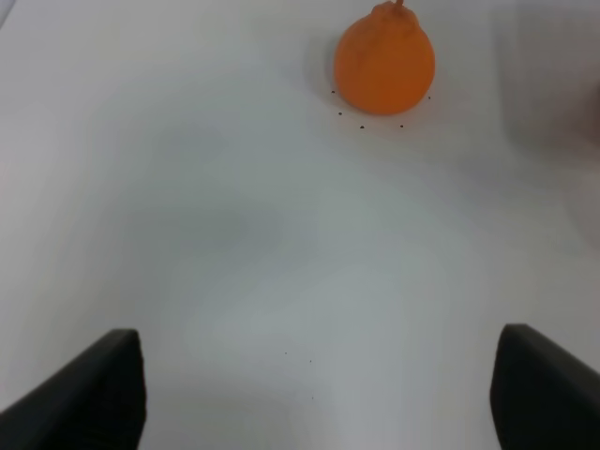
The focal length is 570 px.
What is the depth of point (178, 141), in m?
0.460
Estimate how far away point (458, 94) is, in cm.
50.3
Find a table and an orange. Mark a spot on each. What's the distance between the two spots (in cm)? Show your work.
Table: pixel (282, 244), depth ≈ 40.2 cm
Orange: pixel (384, 64), depth ≈ 43.0 cm
Difference across the image ≈ 15.5 cm
Depth difference = 43.0 − 40.2 = 2.8 cm
Total distance = √(difference across the image² + depth difference²) = √(15.5² + 2.8²) = 15.8 cm
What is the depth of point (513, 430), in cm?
11.4
